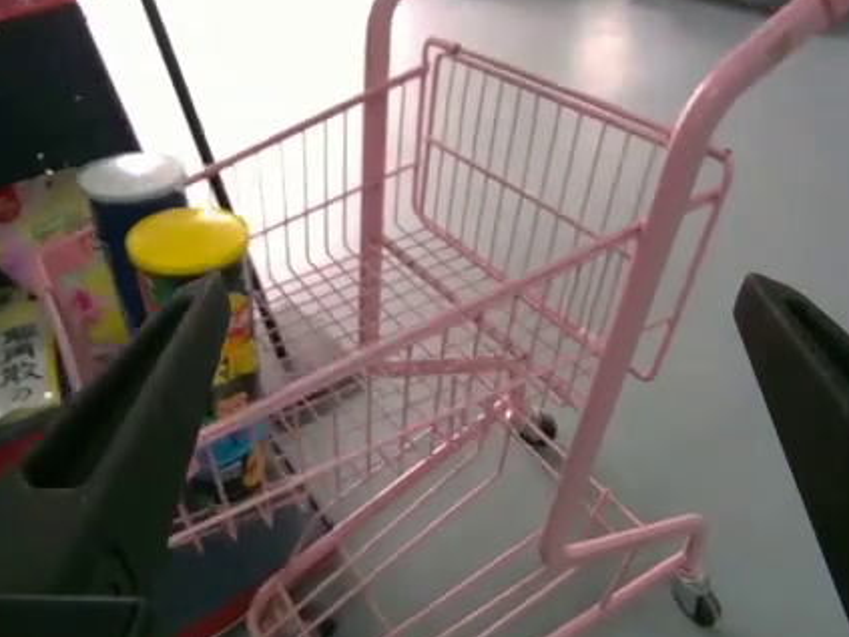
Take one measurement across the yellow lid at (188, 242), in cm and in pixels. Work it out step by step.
True size ≈ 6.7 cm
Opposite edges: (127, 242), (247, 242)
Apparent size = 247 − 127 = 120 px
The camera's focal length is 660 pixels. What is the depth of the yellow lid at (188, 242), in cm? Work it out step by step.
Distance from the camera = focal length × true size ÷ apparent size = 660 × 6.7 ÷ 120 = 36.9 cm
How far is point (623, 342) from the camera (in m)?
0.491
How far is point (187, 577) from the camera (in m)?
0.907
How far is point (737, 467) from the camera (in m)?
1.146
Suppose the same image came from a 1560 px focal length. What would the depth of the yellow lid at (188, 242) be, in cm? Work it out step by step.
Distance from the camera = focal length × true size ÷ apparent size = 1560 × 6.7 ÷ 120 = 87.1 cm
